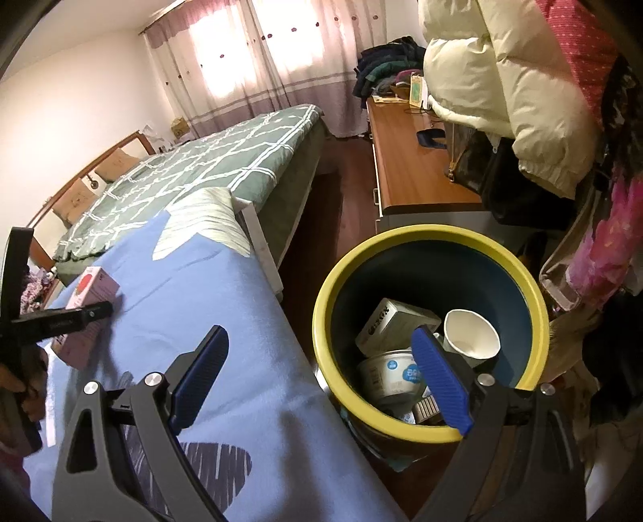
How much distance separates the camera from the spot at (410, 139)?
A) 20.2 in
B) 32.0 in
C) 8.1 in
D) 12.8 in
B
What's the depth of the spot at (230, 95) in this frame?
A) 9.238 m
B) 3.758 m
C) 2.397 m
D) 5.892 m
C
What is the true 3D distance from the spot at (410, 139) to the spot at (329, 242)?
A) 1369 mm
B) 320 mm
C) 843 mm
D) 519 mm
C
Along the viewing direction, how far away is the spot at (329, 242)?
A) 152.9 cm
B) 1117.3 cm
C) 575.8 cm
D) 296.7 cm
A
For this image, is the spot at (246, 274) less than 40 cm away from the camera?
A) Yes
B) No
A
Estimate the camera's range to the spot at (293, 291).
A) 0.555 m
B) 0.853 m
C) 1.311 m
C
